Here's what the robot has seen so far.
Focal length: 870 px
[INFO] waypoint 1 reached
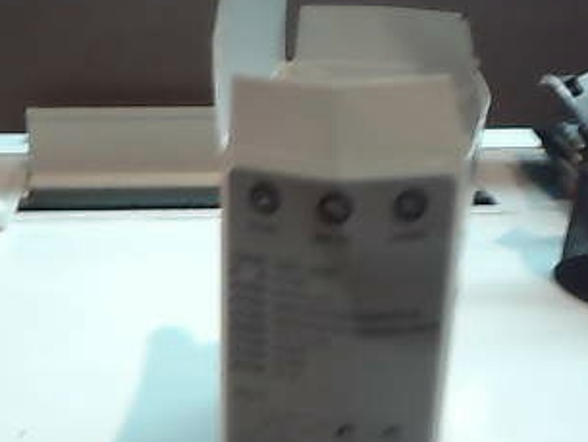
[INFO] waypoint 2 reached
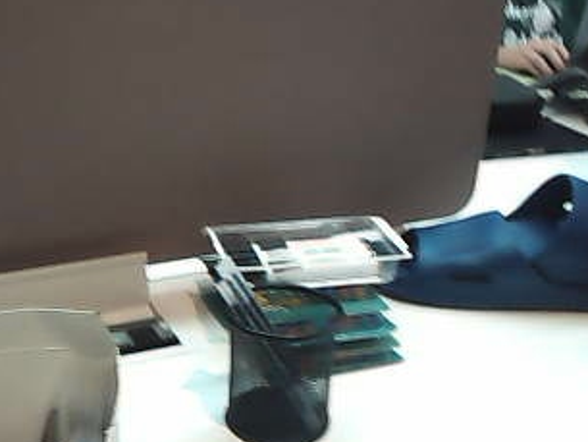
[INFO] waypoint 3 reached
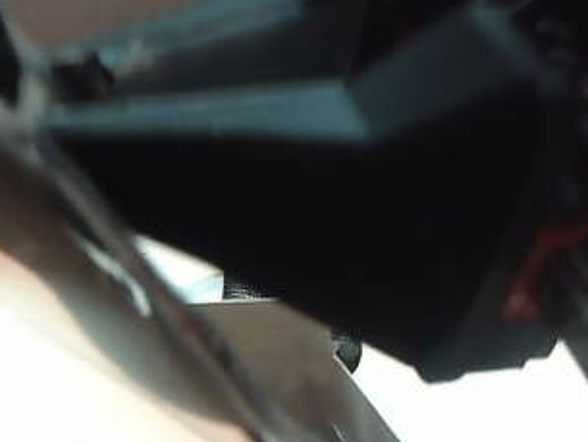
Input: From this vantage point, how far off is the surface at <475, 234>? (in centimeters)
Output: About 13.2 centimetres.
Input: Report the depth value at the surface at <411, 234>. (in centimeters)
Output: Its depth is about 13.5 centimetres.
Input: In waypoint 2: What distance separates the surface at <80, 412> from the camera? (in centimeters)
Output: Estimated at 44.4 centimetres.
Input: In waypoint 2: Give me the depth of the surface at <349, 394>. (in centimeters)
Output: Maybe 72.9 centimetres.
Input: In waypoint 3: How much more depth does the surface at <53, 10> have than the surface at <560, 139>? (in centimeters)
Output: Close to 47.3 centimetres.
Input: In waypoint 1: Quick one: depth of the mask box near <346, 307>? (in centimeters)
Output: It's roughly 28.8 centimetres from the lens.
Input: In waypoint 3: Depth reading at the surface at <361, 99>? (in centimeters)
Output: About 13.3 centimetres from the camera.
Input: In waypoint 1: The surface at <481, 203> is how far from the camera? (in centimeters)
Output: 70.4 centimetres.
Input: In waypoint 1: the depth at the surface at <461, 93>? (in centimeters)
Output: Around 26.6 centimetres.
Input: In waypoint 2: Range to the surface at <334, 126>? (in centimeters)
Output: 92.9 centimetres, roughly.
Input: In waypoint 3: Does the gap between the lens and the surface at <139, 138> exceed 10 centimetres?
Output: yes
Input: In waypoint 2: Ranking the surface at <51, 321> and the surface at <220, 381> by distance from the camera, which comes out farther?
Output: It's the surface at <220, 381>.
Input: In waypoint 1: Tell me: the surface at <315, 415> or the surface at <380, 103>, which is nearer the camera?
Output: the surface at <380, 103>
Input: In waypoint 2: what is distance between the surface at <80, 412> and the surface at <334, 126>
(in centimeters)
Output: roughly 54.5 centimetres
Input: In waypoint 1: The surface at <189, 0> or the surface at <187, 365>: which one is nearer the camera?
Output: The surface at <187, 365> is in front.
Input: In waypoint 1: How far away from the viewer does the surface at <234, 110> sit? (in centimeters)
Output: Its depth is about 26.9 centimetres.
